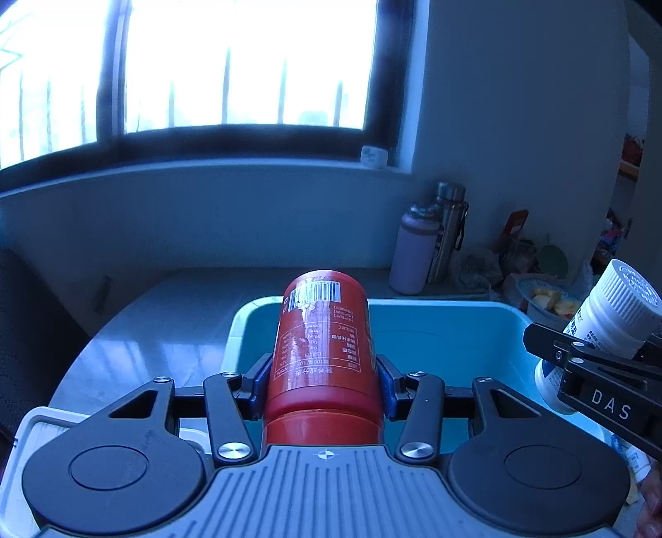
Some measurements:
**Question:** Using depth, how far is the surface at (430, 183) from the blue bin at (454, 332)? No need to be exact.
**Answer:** Around 42 cm.

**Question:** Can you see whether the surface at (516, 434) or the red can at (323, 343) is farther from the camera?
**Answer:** The red can at (323, 343).

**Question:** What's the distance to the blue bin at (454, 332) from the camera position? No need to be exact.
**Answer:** Around 31 cm.

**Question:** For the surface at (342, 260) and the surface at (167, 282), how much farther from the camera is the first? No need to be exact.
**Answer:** Around 9 cm.

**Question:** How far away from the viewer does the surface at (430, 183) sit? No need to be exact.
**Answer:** Around 62 cm.

